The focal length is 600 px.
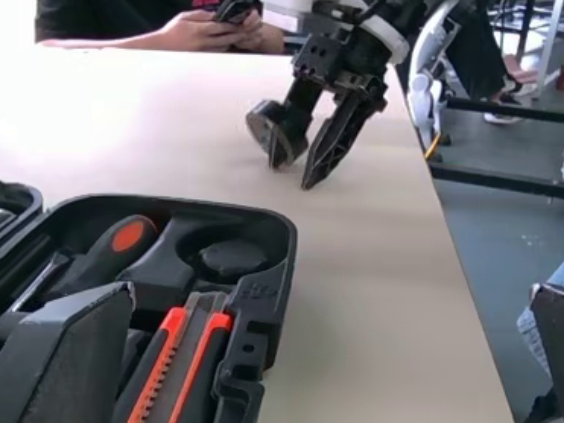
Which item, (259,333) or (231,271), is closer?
(259,333)

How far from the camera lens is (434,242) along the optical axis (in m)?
0.363

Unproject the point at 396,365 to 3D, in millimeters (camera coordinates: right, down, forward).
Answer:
(50, 68, 260)

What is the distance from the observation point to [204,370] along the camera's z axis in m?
0.227

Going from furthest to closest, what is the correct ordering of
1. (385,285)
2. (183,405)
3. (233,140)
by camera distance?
(233,140), (385,285), (183,405)

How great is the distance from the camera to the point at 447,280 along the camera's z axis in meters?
0.325

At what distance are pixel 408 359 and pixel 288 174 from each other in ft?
0.710

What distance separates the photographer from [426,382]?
0.250 m

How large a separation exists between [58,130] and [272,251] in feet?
0.995

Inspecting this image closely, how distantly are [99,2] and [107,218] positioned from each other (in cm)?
93.6

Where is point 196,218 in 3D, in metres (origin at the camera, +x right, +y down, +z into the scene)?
(-0.047, 0.004, 0.335)

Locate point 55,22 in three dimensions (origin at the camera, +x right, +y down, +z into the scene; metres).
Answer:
(-0.414, -0.344, 1.136)

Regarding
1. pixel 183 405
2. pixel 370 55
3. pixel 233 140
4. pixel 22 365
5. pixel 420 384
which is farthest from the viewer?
pixel 233 140

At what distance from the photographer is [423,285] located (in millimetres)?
320

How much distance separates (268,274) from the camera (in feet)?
0.925

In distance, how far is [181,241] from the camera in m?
0.313

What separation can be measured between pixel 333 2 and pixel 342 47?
0.029 metres

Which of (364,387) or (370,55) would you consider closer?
(364,387)

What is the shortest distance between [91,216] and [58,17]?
0.921 m

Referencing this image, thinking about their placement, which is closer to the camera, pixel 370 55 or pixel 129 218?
pixel 129 218

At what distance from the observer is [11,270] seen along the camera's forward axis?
0.286m

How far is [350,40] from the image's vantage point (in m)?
0.405
